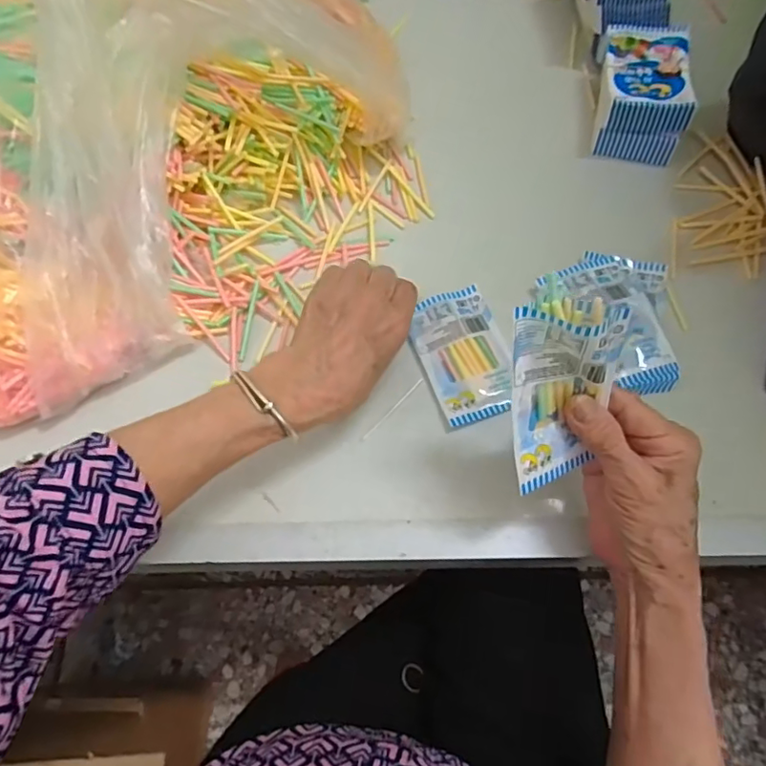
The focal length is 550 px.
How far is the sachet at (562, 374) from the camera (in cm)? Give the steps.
Edges: (530, 304), (524, 495)
True span ≈ 10.0 cm
Apparent span = √((530 − 524)² + (495 − 304)²) = 191 px
Depth = focal length × true span / apparent span = 550 × 10.0 / 191 = 28.8 cm
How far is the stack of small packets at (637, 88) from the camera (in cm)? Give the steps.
Edges: (643, 27), (643, 164)
True span ≈ 12.1 cm
Apparent span = 164 − 27 = 137 px
Depth = focal length × true span / apparent span = 550 × 12.1 / 137 = 48.6 cm
